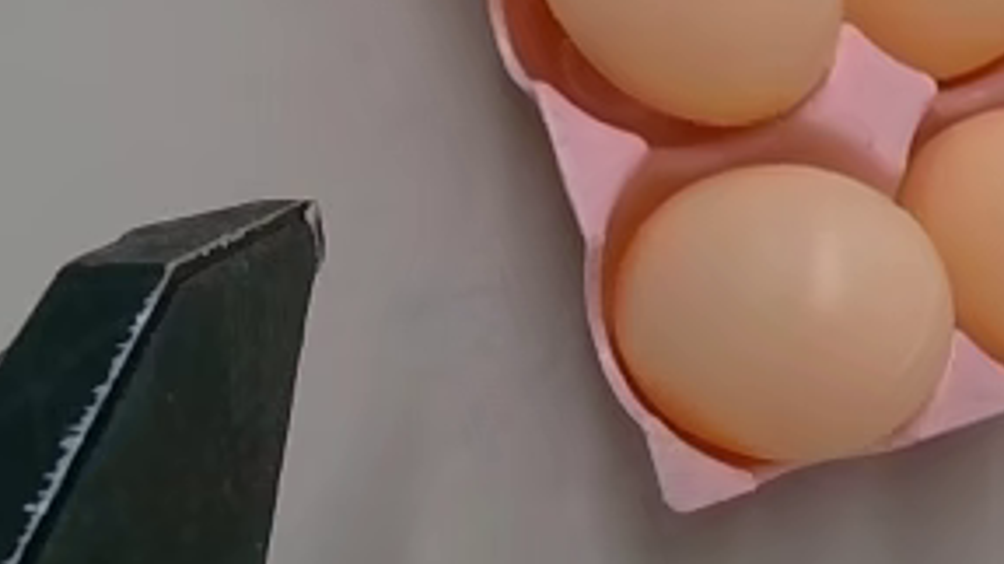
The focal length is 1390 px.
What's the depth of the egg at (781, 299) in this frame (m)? 0.170 meters
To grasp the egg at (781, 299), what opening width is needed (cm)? 4.3 centimeters
